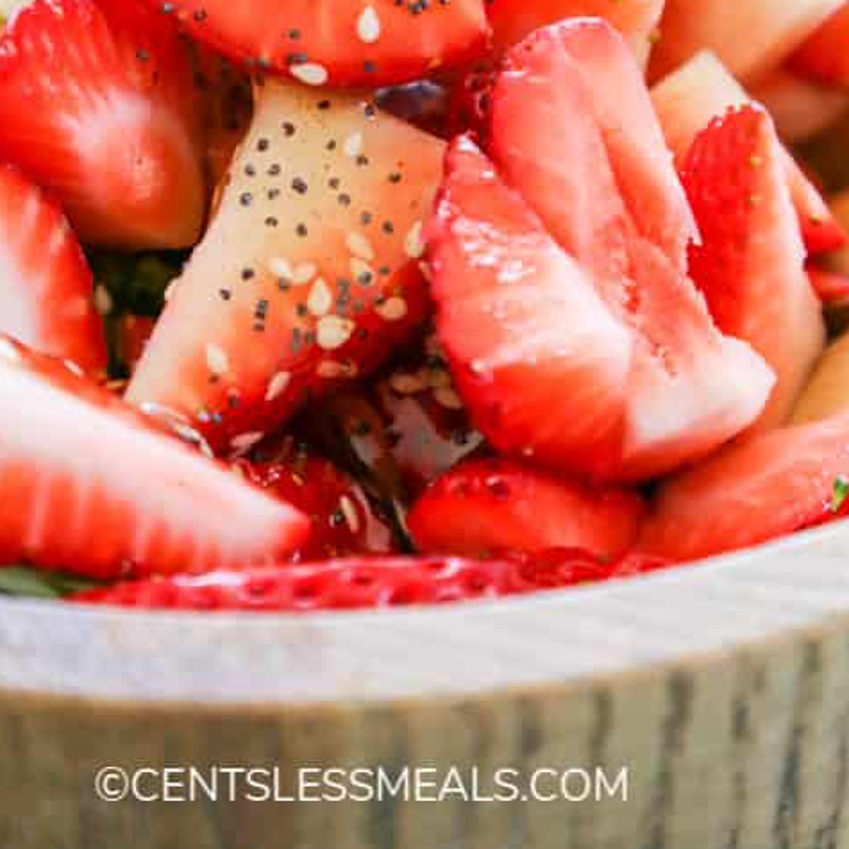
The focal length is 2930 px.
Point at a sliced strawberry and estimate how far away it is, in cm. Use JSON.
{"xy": [353, 583], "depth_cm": 21.2}
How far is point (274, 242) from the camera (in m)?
0.235
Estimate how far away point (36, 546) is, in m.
0.214
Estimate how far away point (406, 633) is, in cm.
20.2
